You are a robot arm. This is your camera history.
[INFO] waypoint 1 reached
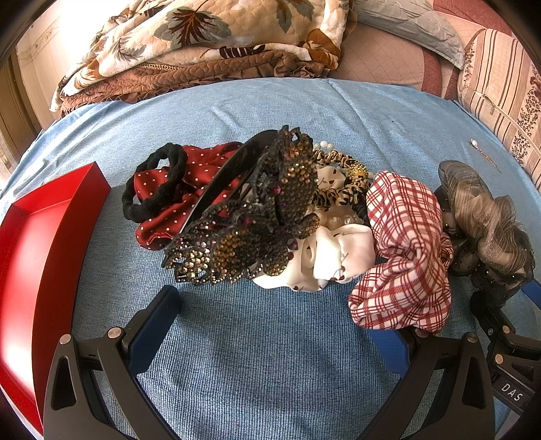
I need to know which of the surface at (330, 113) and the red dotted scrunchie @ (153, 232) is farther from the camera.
surface at (330, 113)

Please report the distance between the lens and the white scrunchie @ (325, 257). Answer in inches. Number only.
3.4

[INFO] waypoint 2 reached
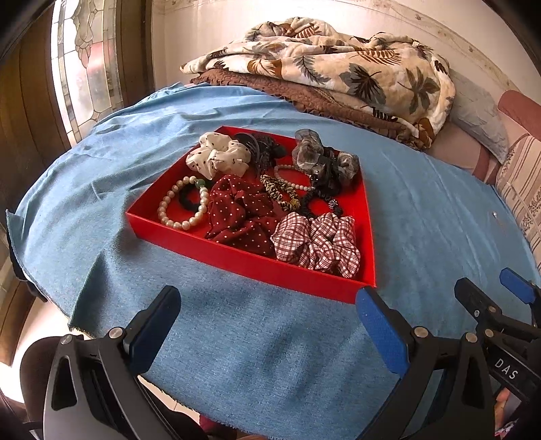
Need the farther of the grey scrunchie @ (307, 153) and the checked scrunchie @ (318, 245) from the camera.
grey scrunchie

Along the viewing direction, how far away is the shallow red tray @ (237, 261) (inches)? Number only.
6.5

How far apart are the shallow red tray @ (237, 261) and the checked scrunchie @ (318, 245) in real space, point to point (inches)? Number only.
2.8

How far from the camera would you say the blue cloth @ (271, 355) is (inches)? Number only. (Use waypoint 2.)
5.5

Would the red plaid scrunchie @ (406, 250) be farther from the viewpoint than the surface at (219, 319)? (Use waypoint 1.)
no

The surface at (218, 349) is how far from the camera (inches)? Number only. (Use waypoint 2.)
5.5

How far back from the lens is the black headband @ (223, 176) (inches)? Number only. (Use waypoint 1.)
3.6

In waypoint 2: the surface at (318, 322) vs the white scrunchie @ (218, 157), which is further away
white scrunchie @ (218, 157)

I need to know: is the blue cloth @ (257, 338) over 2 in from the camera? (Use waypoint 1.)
yes

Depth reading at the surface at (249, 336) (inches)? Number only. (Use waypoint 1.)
3.7

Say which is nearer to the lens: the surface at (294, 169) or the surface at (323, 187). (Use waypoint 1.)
surface at (294, 169)

